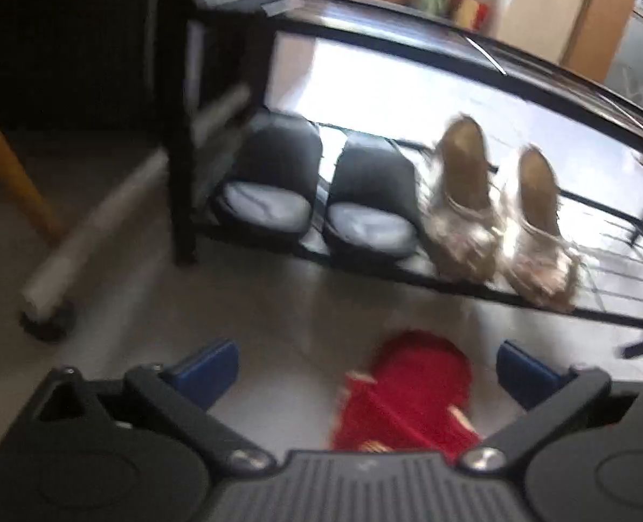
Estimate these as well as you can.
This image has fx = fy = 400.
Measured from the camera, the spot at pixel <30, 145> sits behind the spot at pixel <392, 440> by 27.5 centimeters.
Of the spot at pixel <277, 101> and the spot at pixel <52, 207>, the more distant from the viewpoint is the spot at pixel <277, 101>.
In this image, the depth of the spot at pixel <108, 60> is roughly 42.8 centimeters.
